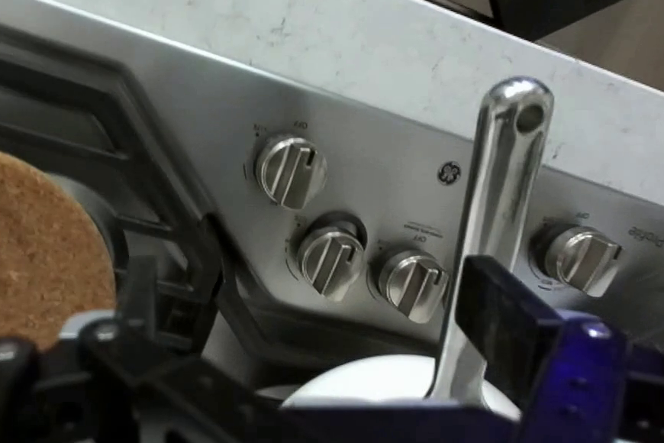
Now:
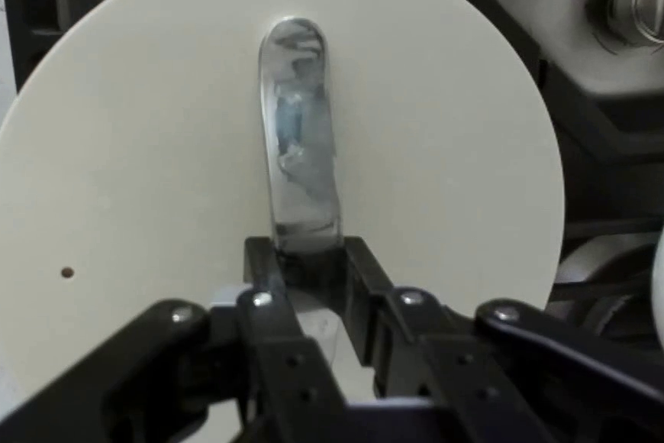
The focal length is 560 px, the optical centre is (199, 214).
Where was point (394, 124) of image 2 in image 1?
hidden
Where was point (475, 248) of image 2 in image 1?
hidden
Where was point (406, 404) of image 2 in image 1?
on the gripper
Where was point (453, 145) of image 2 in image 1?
hidden
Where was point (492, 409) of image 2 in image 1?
on the gripper
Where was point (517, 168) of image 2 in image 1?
hidden
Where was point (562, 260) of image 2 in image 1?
hidden
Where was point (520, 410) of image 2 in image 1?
on the gripper
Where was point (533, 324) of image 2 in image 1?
on the gripper
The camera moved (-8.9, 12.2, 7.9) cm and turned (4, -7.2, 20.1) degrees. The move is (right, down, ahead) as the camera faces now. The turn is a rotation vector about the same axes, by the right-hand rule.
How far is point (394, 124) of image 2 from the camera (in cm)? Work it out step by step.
Same point in image 1: hidden, so can't triangulate
Depth ≈ 17.4 cm
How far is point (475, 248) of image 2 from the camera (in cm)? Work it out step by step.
Same point in image 1: hidden, so can't triangulate
Depth ≈ 18.6 cm
